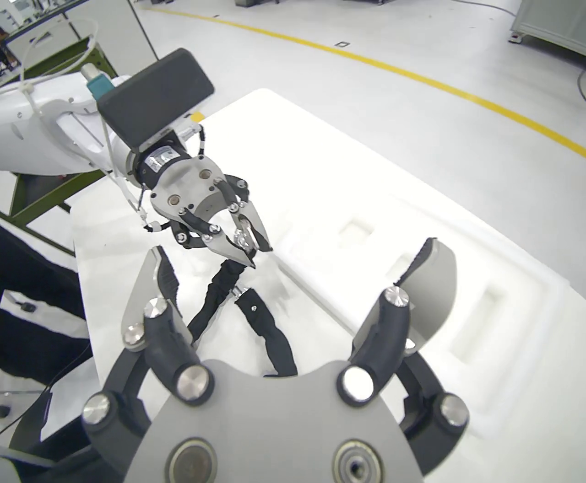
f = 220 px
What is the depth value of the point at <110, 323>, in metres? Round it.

About 0.34 m from the camera.

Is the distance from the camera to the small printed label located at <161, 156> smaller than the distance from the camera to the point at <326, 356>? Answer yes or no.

Yes.

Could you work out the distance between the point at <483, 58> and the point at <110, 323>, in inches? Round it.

Straight line: 112 in.

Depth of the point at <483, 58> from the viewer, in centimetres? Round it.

Its depth is about 161 cm.

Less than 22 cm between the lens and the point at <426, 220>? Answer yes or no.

No.

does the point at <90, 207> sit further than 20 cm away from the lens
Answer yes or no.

Yes.

